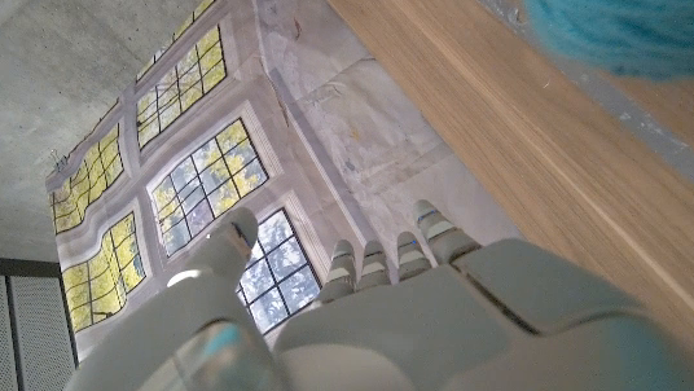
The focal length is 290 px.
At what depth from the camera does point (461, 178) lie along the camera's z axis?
502mm

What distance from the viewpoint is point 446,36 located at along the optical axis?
357 mm

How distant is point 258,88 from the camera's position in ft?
2.088

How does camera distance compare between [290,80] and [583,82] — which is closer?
[583,82]

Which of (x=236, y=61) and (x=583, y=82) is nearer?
(x=583, y=82)

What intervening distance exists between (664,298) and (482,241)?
197 millimetres

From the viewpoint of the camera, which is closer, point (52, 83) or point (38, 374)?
point (52, 83)

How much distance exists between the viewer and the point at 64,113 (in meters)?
0.890

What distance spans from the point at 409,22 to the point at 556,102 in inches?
8.69

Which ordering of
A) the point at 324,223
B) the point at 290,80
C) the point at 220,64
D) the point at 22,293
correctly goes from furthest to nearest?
the point at 22,293 → the point at 220,64 → the point at 290,80 → the point at 324,223

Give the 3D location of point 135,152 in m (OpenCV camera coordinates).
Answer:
(-0.530, -0.099, 0.687)

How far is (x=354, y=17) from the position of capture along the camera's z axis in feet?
1.895

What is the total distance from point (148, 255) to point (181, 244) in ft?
0.311

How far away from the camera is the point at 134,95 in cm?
77.3

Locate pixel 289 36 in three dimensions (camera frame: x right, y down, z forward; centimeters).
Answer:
(-13.1, -32.1, 65.6)

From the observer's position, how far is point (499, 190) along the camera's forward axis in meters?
0.452

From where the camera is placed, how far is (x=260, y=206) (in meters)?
0.541

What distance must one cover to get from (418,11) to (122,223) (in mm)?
727

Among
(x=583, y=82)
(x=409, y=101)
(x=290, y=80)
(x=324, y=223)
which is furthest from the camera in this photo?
(x=290, y=80)

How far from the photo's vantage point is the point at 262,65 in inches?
25.58

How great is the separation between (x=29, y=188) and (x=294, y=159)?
46.05 inches

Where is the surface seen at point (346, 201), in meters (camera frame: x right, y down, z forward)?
(-0.003, 0.011, 0.511)

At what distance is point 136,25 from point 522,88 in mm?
1041
